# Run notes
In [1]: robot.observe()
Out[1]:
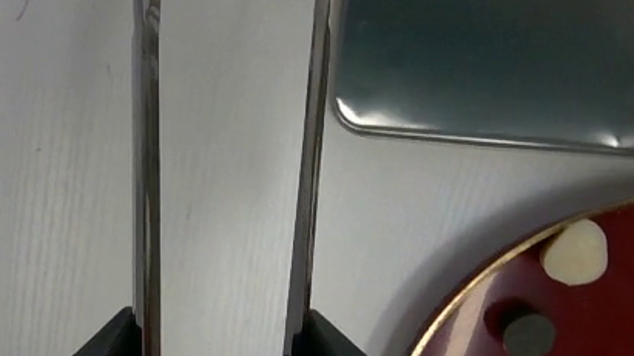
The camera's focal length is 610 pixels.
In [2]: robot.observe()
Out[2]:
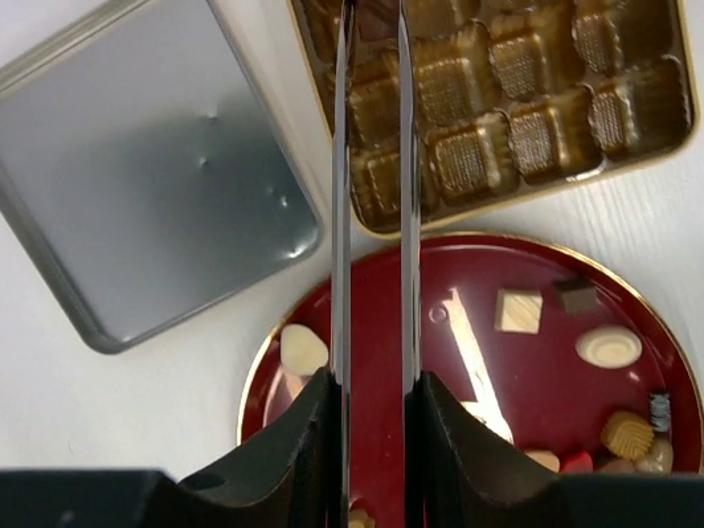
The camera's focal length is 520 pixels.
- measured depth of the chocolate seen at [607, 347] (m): 0.322
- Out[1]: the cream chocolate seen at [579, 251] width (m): 0.034
